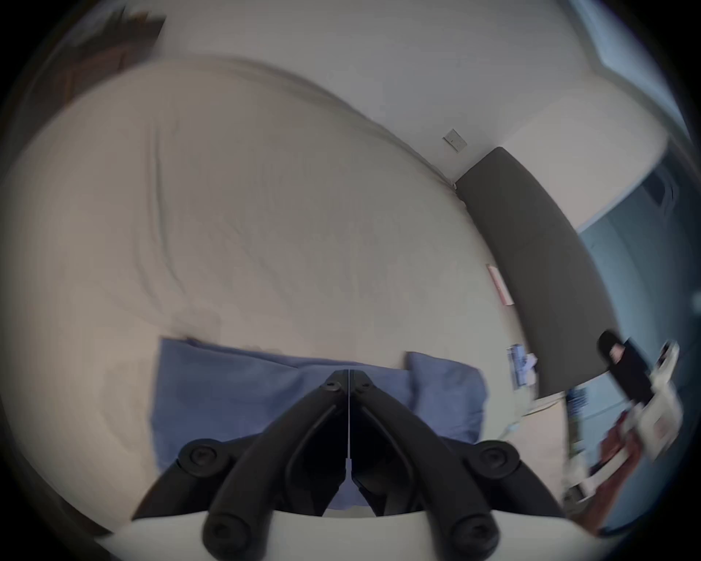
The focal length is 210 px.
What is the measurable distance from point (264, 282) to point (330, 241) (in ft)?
0.434

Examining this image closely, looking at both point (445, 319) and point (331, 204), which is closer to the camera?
point (331, 204)

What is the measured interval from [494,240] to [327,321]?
3.859 feet

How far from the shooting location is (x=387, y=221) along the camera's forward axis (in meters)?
0.455

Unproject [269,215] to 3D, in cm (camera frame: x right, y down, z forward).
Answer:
(-11.8, -9.5, 27.7)

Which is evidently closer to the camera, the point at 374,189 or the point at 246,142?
the point at 246,142

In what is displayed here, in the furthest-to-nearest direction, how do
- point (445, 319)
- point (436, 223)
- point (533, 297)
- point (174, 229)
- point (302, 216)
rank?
1. point (533, 297)
2. point (436, 223)
3. point (445, 319)
4. point (302, 216)
5. point (174, 229)

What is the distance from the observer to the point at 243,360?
17.2 cm

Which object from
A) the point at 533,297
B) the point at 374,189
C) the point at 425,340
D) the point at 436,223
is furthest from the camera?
the point at 533,297

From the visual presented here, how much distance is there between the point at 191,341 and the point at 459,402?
42.9 centimetres

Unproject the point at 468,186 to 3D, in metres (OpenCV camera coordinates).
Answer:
(0.830, -0.673, 1.219)

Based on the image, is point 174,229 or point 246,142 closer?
point 174,229

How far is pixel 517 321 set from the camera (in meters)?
0.795

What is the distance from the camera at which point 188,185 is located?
0.704ft

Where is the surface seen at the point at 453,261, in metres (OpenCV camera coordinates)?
(0.312, -0.061, 0.583)

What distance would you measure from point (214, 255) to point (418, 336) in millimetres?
330

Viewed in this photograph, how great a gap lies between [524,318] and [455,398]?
809 mm

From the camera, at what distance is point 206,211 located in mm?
220

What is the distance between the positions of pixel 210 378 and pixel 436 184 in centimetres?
116.6

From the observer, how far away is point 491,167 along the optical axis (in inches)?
41.72

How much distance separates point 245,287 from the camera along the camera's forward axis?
0.215 metres

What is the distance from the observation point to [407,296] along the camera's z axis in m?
0.370

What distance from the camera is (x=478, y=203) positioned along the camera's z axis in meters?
1.134
